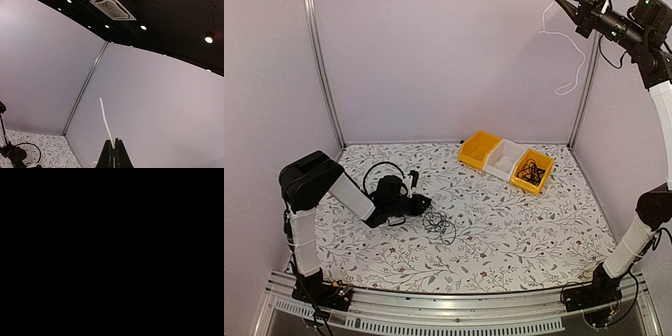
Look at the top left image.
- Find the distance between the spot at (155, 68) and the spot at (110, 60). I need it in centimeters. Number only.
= 37.2
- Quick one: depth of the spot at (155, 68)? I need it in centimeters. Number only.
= 61.6
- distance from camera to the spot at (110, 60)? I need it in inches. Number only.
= 34.7
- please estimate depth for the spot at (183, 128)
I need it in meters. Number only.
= 0.433
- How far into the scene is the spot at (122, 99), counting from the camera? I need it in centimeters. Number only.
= 71.0
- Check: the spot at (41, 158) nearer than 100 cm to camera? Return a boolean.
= true
